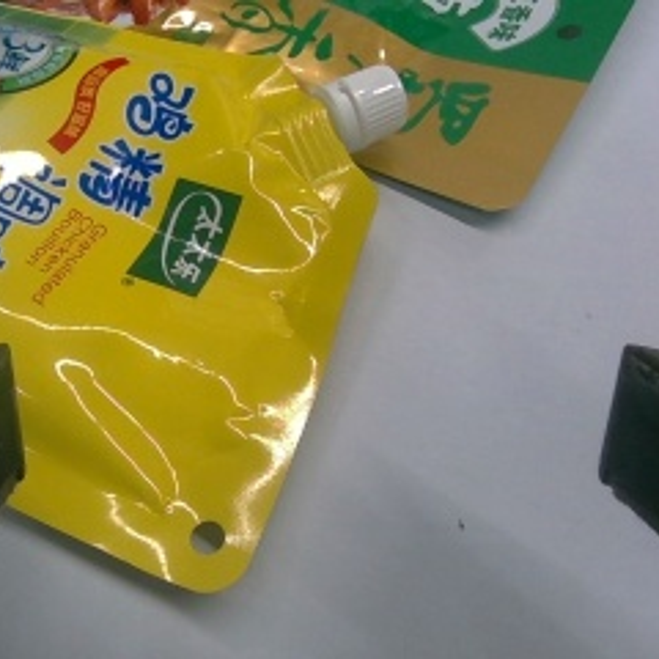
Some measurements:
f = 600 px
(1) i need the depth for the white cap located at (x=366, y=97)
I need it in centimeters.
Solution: 17cm
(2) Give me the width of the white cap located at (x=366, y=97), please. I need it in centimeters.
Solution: 2cm
